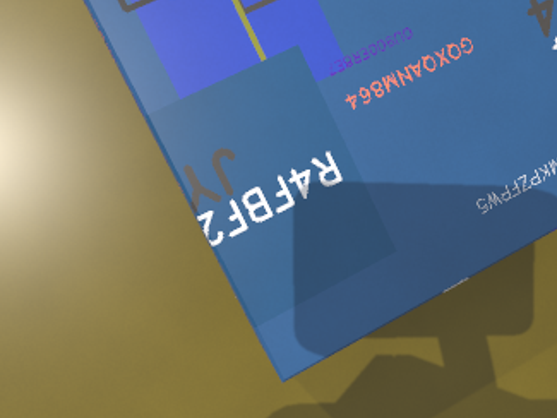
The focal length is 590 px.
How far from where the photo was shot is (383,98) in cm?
14.3

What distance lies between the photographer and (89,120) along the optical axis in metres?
0.18

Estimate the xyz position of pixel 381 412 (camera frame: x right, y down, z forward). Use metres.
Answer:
(0.034, 0.067, 0.192)

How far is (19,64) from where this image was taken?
174 mm

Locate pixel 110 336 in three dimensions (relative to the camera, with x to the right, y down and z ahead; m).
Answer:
(-0.050, 0.038, 0.178)

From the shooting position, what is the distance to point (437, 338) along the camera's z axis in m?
0.20

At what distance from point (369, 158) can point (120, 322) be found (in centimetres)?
9.1

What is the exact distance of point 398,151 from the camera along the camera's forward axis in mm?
144

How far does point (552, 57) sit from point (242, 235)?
0.300 ft

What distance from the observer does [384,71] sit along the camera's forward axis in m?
0.14

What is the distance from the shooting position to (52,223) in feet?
0.57

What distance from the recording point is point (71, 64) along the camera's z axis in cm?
17.6
